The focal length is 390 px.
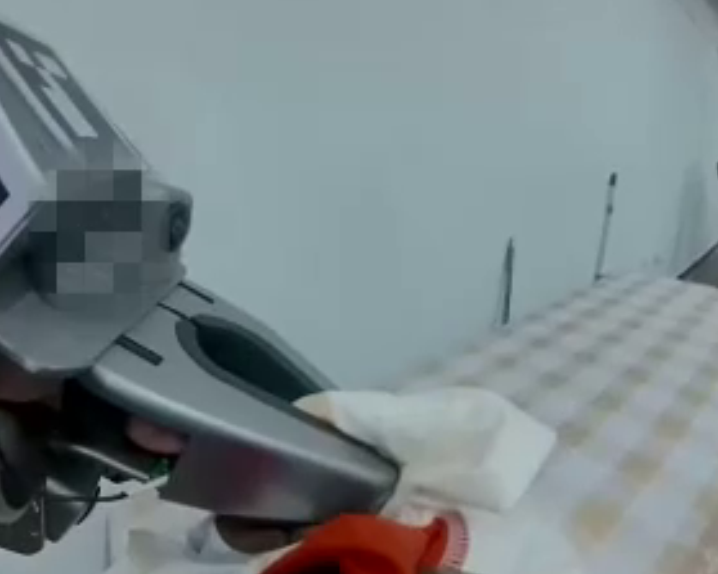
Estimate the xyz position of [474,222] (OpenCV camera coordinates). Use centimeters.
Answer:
(31.9, -18.6, 106.3)

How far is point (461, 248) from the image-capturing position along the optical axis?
41.54 inches

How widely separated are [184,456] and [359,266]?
0.811 metres

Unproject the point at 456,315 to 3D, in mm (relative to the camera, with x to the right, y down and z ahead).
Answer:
(279, 77, 1083)

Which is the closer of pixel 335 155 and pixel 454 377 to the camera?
pixel 454 377

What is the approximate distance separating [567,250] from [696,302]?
84.6 cm

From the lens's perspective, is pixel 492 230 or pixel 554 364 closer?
pixel 554 364

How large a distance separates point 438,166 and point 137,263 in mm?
954

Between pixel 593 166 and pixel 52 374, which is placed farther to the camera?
pixel 593 166

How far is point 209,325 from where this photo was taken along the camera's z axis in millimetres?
139

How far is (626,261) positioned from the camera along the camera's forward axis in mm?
1647

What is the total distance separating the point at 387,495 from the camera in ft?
0.371

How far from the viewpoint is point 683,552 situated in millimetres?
165

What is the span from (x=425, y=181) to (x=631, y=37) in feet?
4.718

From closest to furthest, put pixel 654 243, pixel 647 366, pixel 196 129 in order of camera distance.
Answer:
pixel 647 366 → pixel 196 129 → pixel 654 243

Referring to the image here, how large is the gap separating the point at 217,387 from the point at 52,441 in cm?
5.0

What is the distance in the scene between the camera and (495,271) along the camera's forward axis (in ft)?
3.744

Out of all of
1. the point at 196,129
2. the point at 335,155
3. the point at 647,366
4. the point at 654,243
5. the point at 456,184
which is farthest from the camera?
the point at 654,243

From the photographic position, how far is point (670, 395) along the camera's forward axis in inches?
12.79

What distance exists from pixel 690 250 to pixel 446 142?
2533mm

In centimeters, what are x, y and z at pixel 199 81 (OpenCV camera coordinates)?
(-29.1, -38.2, 67.5)

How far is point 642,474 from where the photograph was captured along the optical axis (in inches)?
9.40

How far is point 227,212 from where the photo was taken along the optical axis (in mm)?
731
